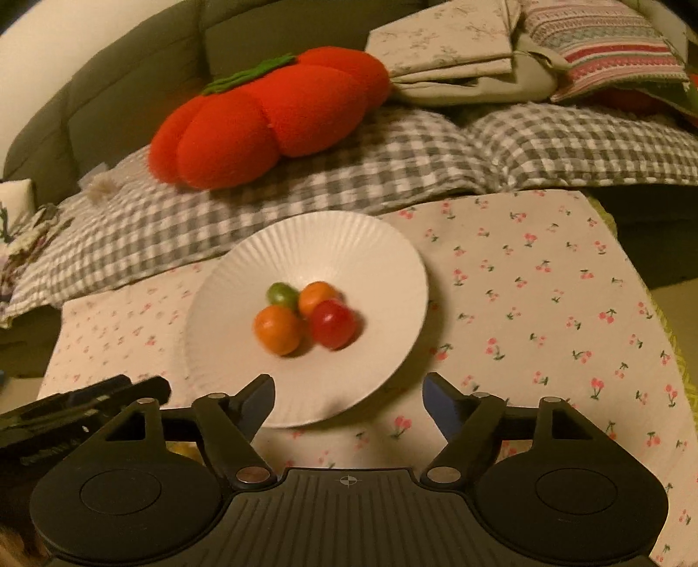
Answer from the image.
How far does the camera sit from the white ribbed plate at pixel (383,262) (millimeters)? 275 mm
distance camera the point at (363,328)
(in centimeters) 26.0 cm
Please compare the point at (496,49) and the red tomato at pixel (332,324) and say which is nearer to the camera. the red tomato at pixel (332,324)
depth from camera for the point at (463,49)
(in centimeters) 35.9 cm
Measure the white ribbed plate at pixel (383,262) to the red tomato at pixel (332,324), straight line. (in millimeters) 74 mm
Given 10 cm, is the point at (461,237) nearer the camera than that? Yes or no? no
